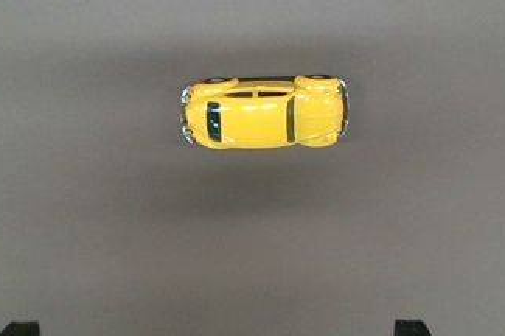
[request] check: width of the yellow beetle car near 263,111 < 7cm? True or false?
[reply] True
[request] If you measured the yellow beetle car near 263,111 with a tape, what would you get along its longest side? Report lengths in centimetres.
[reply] Roughly 11.0cm
